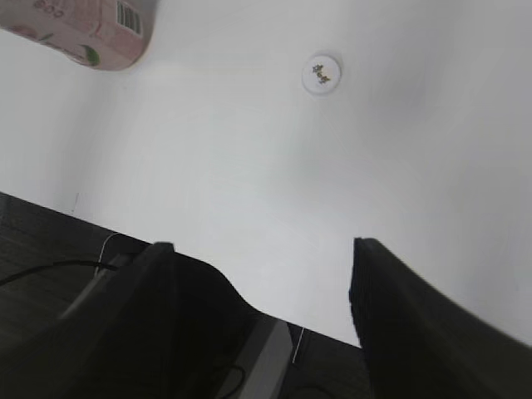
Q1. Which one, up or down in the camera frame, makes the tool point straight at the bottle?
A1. Up.

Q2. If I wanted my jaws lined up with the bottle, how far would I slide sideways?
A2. 107 mm to the left.

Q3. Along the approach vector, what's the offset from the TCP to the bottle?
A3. About 208 mm.

